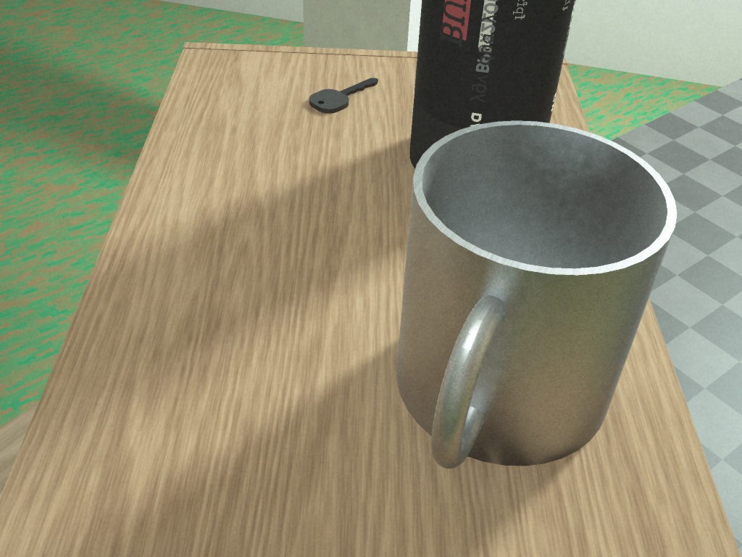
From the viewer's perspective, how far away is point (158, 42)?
3013 mm

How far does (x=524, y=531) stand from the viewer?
0.29 metres

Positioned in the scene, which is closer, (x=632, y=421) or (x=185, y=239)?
(x=632, y=421)

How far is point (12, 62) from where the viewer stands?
2858mm

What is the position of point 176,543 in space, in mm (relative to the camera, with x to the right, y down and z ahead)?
(-68, 92, 282)

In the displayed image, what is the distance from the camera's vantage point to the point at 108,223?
2204 mm

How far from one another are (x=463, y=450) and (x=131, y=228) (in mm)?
220

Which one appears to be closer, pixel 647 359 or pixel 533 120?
pixel 647 359

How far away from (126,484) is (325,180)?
0.21m

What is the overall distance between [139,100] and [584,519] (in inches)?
103.71

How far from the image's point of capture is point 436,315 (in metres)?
0.28

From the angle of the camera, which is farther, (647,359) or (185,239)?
(185,239)

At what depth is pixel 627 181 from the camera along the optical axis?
30.2 cm

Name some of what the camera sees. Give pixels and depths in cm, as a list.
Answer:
- key (337, 98): 51.0 cm

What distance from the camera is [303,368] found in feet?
1.13

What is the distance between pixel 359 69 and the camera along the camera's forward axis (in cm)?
54.6

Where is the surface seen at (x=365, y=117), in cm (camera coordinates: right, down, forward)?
(-0.3, -10.0, 50.0)

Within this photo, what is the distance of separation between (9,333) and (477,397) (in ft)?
5.98
